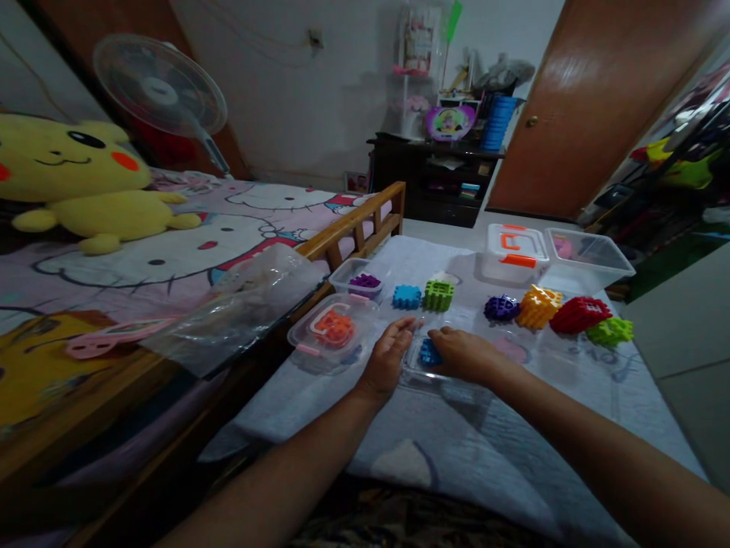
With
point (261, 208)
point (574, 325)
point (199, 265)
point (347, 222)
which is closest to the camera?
point (574, 325)

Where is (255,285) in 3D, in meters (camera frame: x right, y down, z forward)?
(-0.181, 0.027, 0.461)

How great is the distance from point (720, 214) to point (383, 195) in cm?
137.0

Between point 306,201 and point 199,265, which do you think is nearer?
point 199,265

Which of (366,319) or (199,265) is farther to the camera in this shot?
(199,265)

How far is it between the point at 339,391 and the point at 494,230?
0.562m

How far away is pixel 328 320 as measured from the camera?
0.414 m

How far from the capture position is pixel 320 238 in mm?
590

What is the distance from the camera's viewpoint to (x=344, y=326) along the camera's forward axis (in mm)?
404

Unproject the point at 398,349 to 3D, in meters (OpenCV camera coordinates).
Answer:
(0.047, 0.136, 0.319)

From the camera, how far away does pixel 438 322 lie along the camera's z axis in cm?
44.9

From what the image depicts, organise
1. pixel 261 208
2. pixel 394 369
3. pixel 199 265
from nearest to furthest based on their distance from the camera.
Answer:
pixel 394 369 → pixel 199 265 → pixel 261 208

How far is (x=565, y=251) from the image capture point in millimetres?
1041

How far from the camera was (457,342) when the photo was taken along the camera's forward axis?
1.004 ft

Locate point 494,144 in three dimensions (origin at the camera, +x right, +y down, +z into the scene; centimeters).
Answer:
(87.1, -117.2, 142.7)

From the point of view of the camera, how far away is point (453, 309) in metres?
0.477

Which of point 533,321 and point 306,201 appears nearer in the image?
point 533,321

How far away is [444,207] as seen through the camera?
175.8 centimetres

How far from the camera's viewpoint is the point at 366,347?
16.84 inches

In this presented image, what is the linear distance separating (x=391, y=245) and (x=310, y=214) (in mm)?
477

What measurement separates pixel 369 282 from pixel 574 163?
229.5cm

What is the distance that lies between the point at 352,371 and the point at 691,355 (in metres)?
1.168

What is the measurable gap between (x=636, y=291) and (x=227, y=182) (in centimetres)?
232.8
